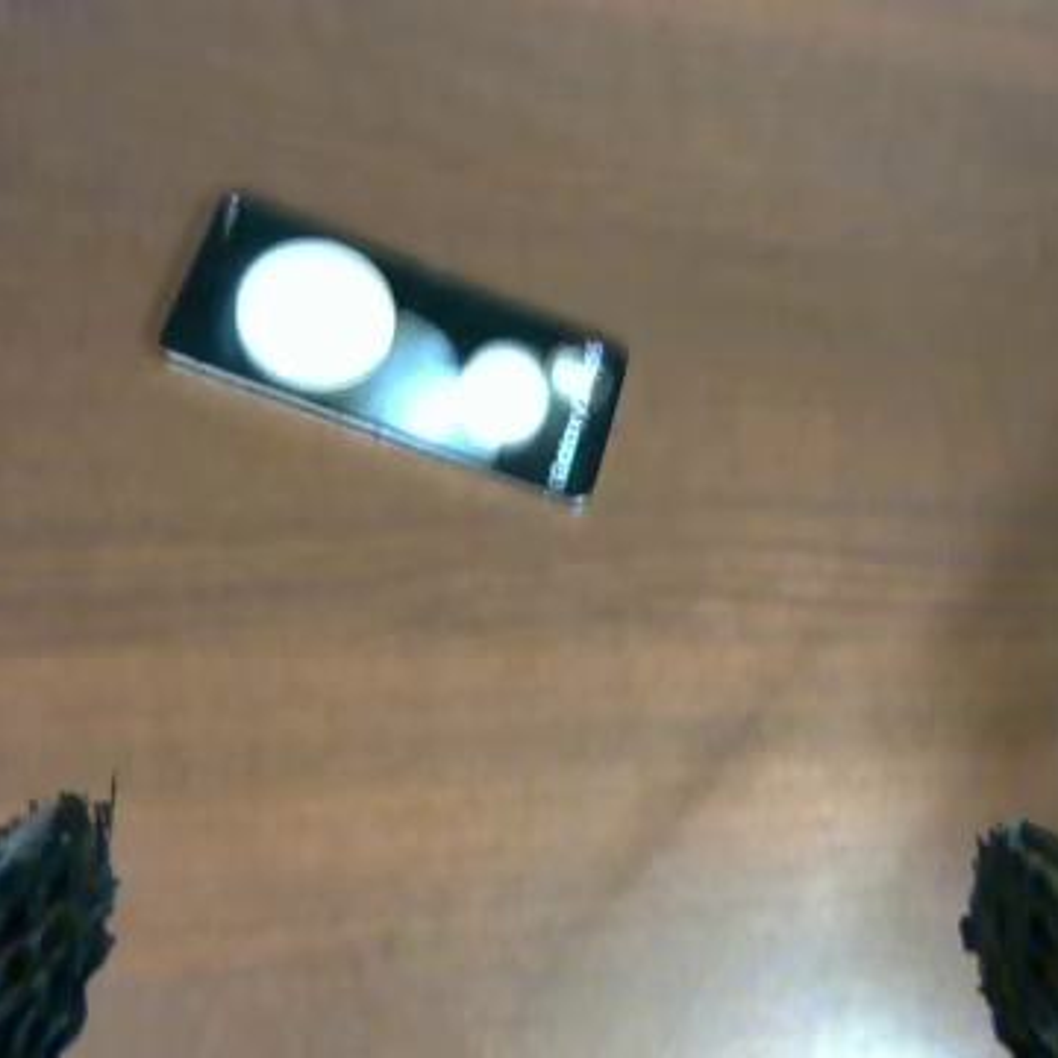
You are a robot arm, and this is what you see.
Find the phone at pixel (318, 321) in the camera frame (x right, y down, z forward) and report its coordinates in millimeters. -> (-88, -76, 348)
